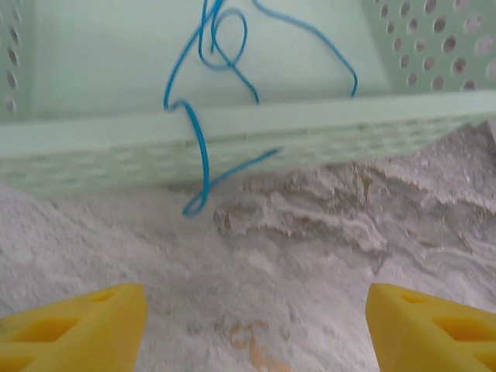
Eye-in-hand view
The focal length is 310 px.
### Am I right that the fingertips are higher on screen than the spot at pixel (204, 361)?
Yes.

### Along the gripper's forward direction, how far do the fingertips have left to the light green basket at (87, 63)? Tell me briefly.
Something like 13.3 centimeters.

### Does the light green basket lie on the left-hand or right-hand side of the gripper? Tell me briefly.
Left, no doubt.

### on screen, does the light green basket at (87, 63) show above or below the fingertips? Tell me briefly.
The light green basket at (87, 63) appears above the fingertips in the image.

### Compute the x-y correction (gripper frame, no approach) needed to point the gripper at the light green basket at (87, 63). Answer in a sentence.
You'd move 10.6 centimeters to the left and 6.0 centimeters up.

